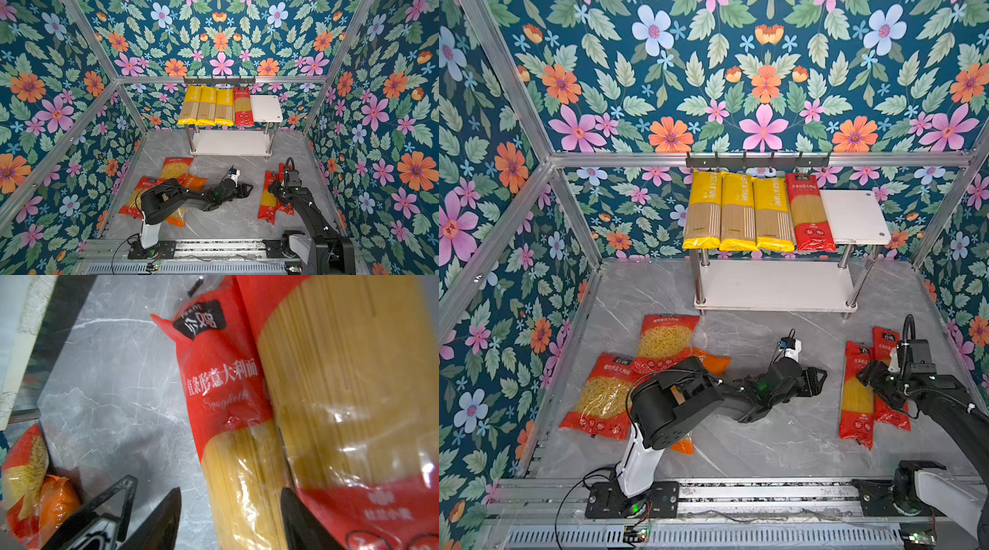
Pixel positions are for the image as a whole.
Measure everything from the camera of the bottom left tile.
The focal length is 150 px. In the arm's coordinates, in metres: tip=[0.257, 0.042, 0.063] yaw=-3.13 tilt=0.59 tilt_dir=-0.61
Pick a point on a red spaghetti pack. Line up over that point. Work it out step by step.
Red spaghetti pack: at (237, 394)
Spot straight below the gripper: (238, 481)
Error right in the picture: about -0.001 m
Error up in the picture: about 0.057 m
Picture right, in the arm's axes = (cos(yaw), sin(yaw)) = (cos(-3.13), sin(-3.13)) = (-1.000, -0.012)
Picture up, in the arm's axes = (-sin(yaw), cos(yaw)) = (0.012, -1.000)
Move = error right * picture right + error up * picture up = -0.001 * (-1.000, -0.012) + 0.057 * (0.012, -1.000) = (0.002, -0.057) m
New position = tip + move = (0.257, 0.042) + (0.002, -0.057) = (0.259, -0.015) m
Distance to move = sqrt(0.002^2 + (-0.057)^2) = 0.057 m
Already lined up (within 0.02 m)? 0.057 >= 0.02, so no
